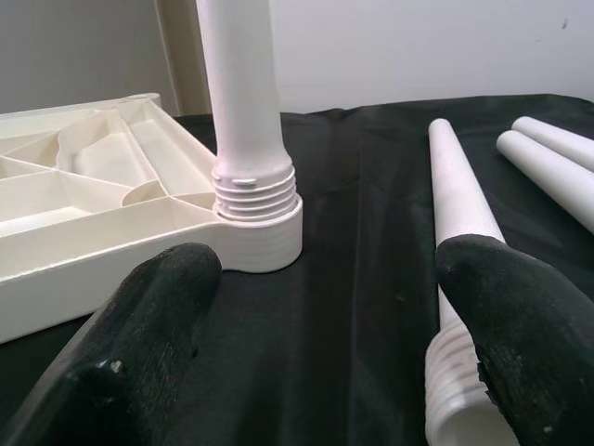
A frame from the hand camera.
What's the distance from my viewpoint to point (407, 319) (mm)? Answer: 171 millimeters.
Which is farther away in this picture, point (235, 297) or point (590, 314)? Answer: Point (235, 297).
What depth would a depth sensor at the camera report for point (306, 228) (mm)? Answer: 253 millimeters.
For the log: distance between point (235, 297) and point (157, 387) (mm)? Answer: 132 millimeters.
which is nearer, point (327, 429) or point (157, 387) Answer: Point (157, 387).
